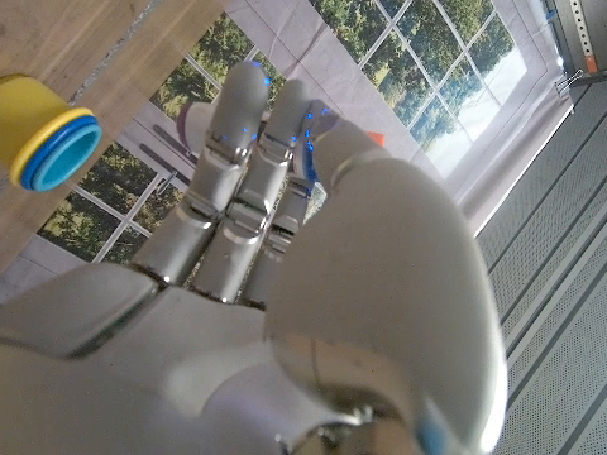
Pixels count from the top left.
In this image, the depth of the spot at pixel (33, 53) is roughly 0.236 m.
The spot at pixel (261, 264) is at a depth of 0.113 m.
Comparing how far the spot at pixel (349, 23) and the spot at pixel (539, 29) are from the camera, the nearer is the spot at pixel (349, 23).
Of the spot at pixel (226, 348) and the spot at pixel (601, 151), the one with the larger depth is the spot at pixel (601, 151).
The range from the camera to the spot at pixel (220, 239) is 0.100 m.
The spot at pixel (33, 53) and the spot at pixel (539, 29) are 1.124 m apart.
